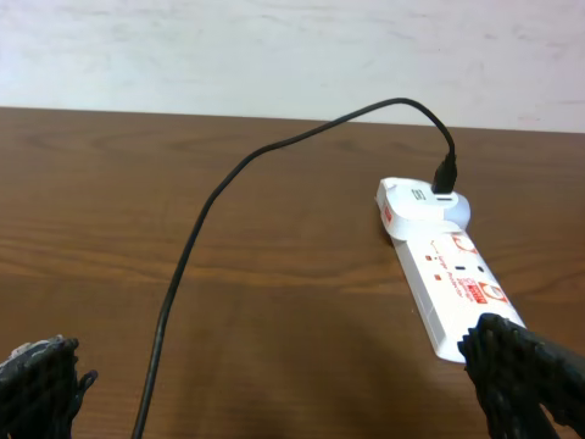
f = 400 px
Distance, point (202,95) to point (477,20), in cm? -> 39 cm
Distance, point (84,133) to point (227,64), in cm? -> 22 cm
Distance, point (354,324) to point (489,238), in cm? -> 19 cm
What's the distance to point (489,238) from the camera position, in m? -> 0.41 m
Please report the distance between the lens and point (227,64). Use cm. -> 56 cm
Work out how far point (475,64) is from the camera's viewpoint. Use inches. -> 23 in
